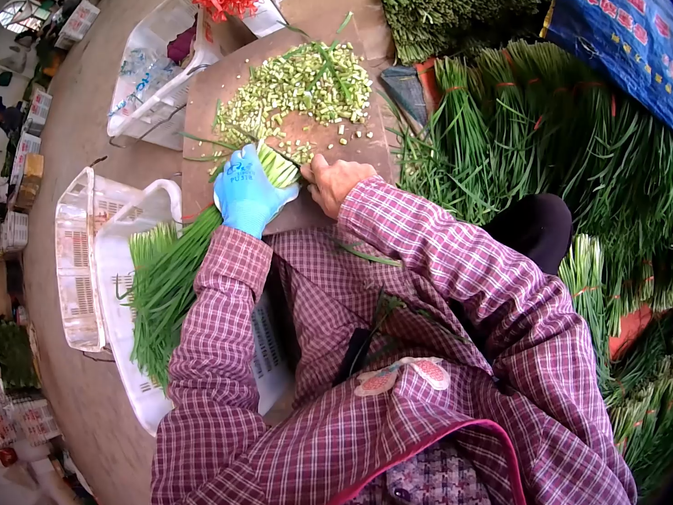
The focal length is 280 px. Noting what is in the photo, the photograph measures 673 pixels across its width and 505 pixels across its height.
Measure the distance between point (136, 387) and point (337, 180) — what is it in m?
0.88

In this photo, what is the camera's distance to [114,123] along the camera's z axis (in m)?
0.67

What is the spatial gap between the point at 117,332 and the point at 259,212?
2.388ft

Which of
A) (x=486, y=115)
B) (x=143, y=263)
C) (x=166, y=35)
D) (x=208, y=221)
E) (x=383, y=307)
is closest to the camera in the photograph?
(x=208, y=221)

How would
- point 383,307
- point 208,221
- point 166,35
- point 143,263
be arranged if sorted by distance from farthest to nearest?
1. point 166,35
2. point 143,263
3. point 383,307
4. point 208,221

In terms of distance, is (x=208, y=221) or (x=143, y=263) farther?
(x=143, y=263)

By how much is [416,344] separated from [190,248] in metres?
0.39

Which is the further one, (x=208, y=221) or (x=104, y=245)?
(x=104, y=245)

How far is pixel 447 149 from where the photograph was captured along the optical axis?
0.67m

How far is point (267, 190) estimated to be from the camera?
34.8 centimetres

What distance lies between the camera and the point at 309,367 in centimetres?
46.3

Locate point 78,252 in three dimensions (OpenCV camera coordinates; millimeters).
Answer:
(-1223, 19, 917)

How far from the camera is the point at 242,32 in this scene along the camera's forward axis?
0.81 metres

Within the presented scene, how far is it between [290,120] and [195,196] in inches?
9.74

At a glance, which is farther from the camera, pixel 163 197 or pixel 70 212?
pixel 70 212

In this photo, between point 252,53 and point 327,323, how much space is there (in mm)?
561

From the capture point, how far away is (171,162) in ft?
3.22

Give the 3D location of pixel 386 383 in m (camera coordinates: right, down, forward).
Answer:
(0.054, 0.134, 0.264)

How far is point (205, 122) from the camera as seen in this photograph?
50.2 centimetres

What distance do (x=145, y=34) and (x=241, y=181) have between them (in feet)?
3.98

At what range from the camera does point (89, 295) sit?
906 mm

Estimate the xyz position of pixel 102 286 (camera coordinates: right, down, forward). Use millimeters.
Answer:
(-732, 120, 654)

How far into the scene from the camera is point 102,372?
1279 mm
